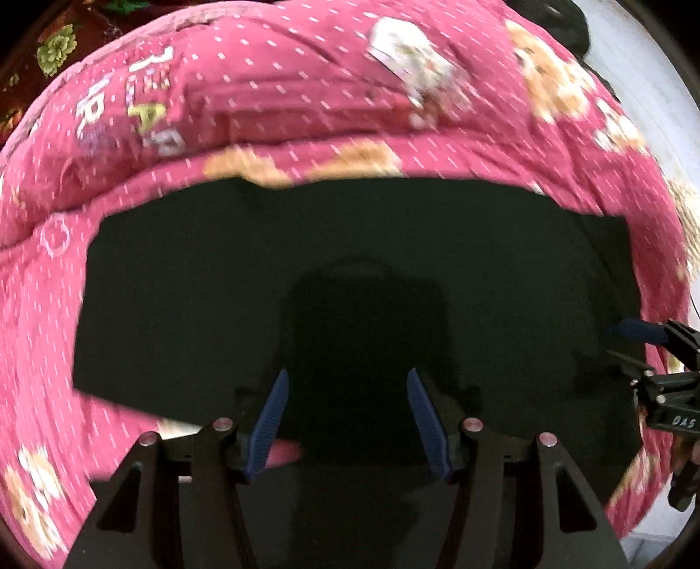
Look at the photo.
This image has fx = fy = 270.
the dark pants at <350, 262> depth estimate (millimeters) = 154
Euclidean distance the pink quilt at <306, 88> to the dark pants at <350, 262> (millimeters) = 161
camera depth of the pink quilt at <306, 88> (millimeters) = 172
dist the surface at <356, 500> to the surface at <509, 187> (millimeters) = 269
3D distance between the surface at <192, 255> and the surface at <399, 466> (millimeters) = 175
